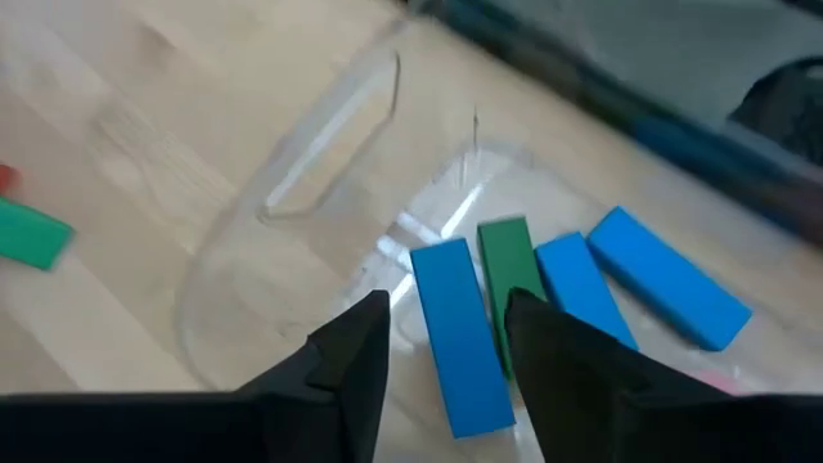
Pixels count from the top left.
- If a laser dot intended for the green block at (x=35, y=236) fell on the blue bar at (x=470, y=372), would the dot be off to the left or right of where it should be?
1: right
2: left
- 1
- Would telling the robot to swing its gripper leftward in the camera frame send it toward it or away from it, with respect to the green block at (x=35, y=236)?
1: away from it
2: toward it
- 2
